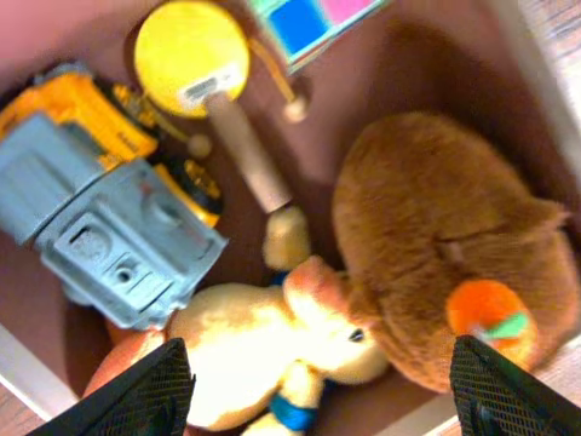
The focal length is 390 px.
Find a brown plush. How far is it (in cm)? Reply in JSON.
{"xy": [443, 223], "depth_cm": 12.9}
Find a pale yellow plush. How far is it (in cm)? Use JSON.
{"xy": [269, 337], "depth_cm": 17.1}
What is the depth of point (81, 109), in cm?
14.2
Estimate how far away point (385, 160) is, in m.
0.145
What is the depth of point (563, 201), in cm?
14.7
